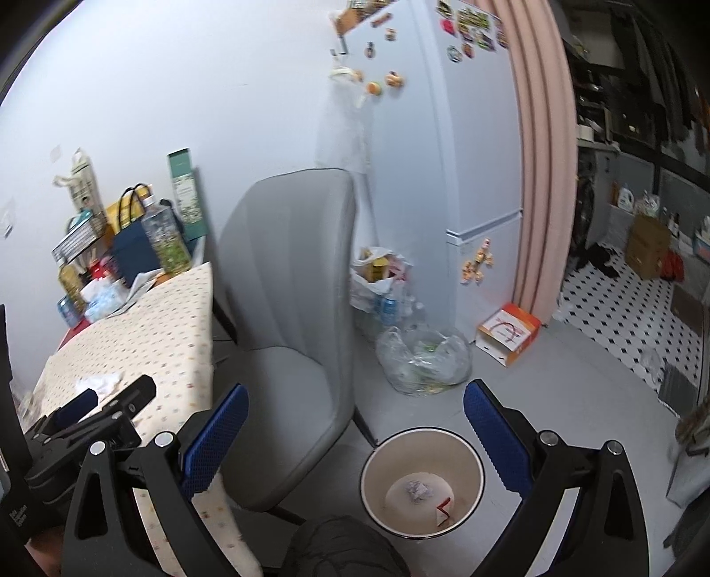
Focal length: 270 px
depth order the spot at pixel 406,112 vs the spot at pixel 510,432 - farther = spot at pixel 406,112
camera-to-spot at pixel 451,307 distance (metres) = 1.021
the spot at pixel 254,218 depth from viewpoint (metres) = 0.646
